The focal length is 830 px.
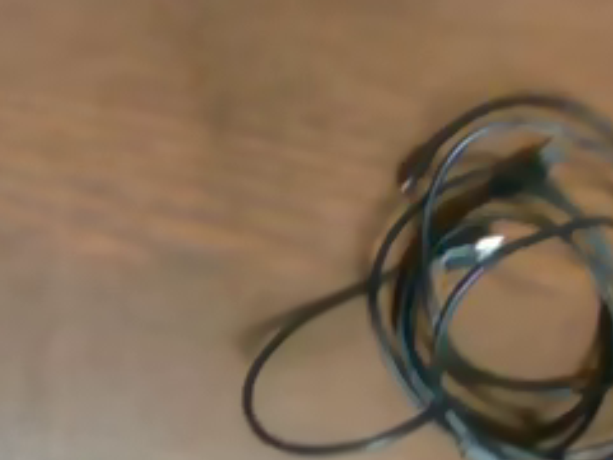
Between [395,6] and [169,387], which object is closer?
[169,387]

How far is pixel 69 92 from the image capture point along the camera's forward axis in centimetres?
39.7

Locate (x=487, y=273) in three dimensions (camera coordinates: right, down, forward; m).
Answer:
(0.095, 0.023, 0.428)

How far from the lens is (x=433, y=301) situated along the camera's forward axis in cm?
41.5

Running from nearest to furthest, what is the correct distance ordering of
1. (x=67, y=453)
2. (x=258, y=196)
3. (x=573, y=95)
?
(x=67, y=453), (x=258, y=196), (x=573, y=95)

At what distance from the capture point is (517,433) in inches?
16.56

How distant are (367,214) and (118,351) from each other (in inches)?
5.40

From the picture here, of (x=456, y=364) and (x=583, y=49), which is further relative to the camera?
(x=583, y=49)

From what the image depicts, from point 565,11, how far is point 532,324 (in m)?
0.18

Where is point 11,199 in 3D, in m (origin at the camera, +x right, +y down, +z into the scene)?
(-0.133, -0.014, 0.387)

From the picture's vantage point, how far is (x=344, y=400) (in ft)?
1.33

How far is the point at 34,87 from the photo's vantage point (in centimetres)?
39.4

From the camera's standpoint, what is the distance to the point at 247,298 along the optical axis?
402mm

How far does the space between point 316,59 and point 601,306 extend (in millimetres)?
202

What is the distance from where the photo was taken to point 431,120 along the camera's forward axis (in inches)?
16.98

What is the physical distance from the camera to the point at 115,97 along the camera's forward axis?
0.40 meters

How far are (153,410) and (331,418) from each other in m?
0.09

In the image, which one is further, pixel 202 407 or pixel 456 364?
pixel 456 364

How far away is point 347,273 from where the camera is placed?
41.3cm

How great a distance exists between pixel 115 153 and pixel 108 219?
3.2 centimetres

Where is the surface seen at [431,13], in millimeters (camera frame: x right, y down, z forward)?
(67, -116, 438)

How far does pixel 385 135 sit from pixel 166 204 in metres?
0.12

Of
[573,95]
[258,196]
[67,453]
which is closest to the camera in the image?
[67,453]
